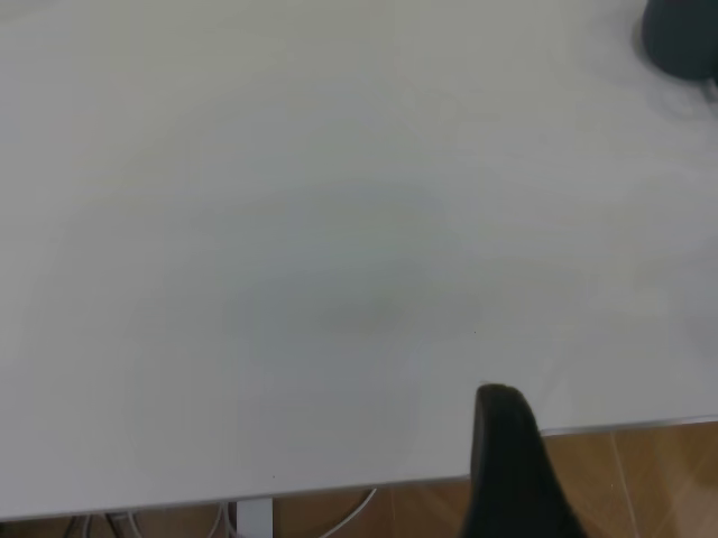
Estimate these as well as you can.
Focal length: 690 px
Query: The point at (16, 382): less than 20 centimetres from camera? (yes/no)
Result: No.
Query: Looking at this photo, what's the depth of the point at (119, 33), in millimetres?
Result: 623 millimetres.
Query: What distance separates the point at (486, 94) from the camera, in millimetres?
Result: 586 millimetres.
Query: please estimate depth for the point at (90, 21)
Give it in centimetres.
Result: 63.0 centimetres.
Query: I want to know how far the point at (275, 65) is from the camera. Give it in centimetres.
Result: 60.4 centimetres.
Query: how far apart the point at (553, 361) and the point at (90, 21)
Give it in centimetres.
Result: 50.2 centimetres.
